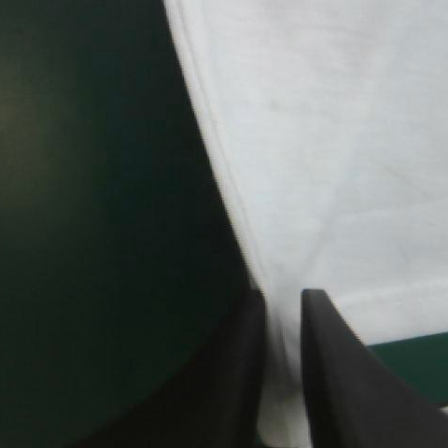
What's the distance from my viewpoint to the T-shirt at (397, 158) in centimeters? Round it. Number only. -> 16
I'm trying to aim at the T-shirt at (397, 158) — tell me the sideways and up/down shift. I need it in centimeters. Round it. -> right: 4; up: 3
